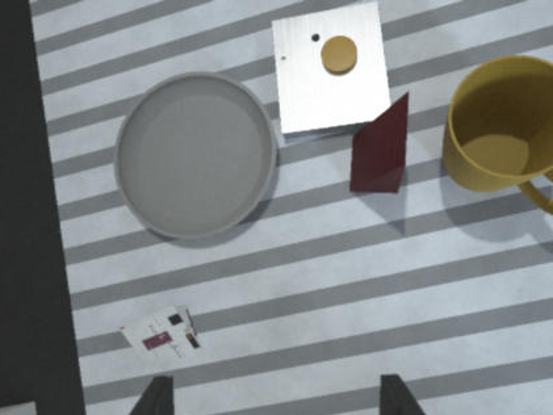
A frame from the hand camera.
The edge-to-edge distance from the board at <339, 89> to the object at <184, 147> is 0.006 m.
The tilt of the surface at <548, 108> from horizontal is 85 degrees.
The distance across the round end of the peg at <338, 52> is 0.033 m.
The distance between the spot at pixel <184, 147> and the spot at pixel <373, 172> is 0.191 m.
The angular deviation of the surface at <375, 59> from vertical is 90 degrees.
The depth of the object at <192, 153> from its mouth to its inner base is 0.015 m.
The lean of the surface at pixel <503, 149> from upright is 90 degrees.
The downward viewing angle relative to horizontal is 75 degrees.
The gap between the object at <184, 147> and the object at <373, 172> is 0.069 m.
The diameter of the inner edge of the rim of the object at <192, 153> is 0.152 m.
